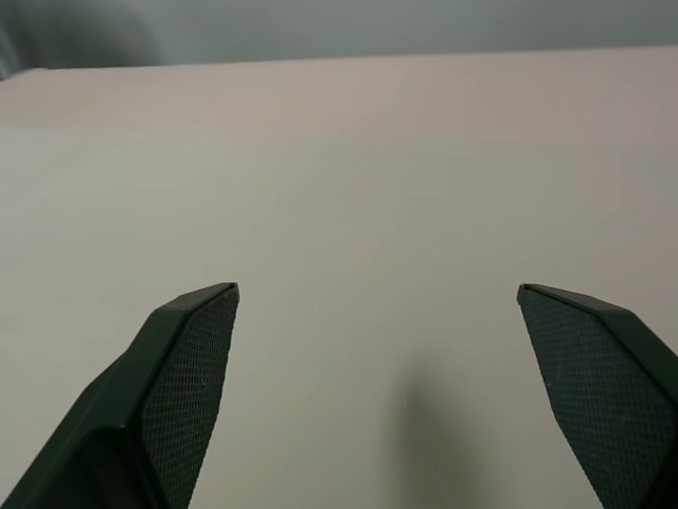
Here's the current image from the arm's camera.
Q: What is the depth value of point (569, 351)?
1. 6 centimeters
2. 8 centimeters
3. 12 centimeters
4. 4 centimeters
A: 2. 8 centimeters
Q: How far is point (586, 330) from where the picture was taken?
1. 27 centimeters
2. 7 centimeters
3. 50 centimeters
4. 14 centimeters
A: 2. 7 centimeters
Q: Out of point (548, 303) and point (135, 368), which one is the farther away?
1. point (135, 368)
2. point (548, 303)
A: 2. point (548, 303)
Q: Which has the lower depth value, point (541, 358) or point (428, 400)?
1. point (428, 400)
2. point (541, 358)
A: 2. point (541, 358)
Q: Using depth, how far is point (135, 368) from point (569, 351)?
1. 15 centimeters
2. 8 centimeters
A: 2. 8 centimeters
